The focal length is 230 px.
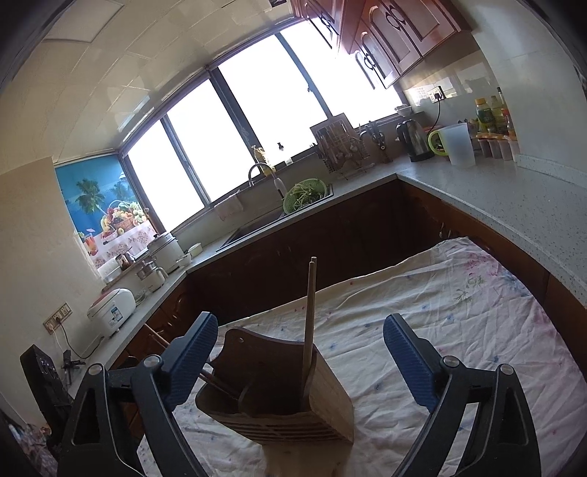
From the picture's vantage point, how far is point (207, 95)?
1.553 metres

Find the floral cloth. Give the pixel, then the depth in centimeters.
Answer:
(458, 312), 28.3 centimeters

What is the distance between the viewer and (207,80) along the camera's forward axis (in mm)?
1477

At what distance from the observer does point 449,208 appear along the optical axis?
56.2cm

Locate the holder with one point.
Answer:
[289, 403]

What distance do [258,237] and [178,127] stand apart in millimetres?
1514

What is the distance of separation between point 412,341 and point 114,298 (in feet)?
4.839

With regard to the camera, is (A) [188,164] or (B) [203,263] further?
(A) [188,164]

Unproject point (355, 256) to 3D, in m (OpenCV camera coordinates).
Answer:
(0.314, 0.027, 1.222)

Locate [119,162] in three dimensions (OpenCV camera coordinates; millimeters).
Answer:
(-1944, -970, 1729)

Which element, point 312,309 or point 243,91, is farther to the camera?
point 243,91

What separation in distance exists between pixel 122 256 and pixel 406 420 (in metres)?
2.019

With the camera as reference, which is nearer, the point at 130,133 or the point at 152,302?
the point at 152,302

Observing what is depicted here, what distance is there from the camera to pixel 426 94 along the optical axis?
1068 millimetres

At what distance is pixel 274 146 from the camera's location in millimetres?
1677

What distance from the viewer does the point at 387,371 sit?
272 millimetres

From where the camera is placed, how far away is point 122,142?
1.701 meters

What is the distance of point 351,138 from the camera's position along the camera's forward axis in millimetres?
1288

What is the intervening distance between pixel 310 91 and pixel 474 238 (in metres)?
1.656
